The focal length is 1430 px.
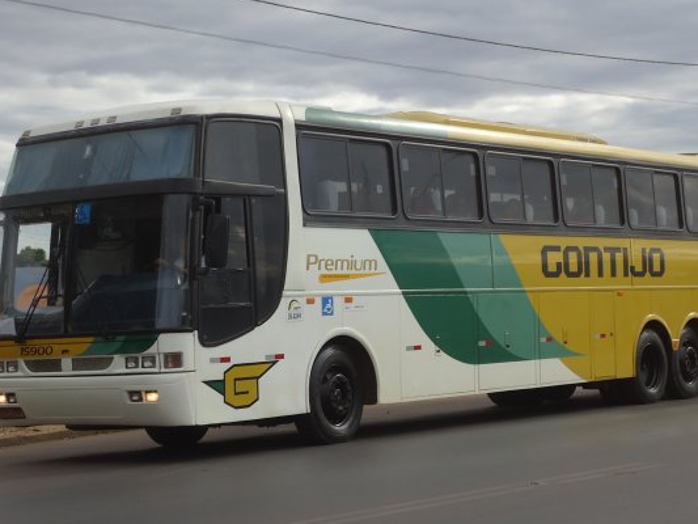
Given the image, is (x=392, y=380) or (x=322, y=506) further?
(x=392, y=380)

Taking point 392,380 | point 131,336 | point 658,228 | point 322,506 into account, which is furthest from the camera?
point 658,228

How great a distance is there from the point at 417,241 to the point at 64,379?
4744 millimetres

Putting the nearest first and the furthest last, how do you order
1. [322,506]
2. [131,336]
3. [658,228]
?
1. [322,506]
2. [131,336]
3. [658,228]

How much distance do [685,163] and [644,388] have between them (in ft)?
12.5

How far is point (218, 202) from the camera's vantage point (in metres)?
14.4

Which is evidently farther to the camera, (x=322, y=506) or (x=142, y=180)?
(x=142, y=180)

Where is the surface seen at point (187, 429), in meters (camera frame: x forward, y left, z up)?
(16.00, 1.80, -1.86)

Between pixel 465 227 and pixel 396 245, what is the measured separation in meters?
1.48

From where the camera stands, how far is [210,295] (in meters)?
14.2

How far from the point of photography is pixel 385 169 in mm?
16665

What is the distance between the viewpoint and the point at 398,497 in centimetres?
1115

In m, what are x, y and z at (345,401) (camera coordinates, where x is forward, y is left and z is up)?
(15.90, 0.04, -1.55)

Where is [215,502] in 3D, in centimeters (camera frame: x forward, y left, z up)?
(1119, 104, -187)

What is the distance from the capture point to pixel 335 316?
15.8m

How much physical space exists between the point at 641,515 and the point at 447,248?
772 cm

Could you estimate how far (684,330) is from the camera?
2208 cm

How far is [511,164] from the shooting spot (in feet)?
61.6

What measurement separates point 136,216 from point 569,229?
7.52 metres

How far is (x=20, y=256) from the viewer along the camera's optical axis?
1514cm

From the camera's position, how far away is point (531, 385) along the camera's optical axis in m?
18.8

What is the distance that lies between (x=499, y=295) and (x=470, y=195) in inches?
53.5

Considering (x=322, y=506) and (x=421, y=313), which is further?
(x=421, y=313)
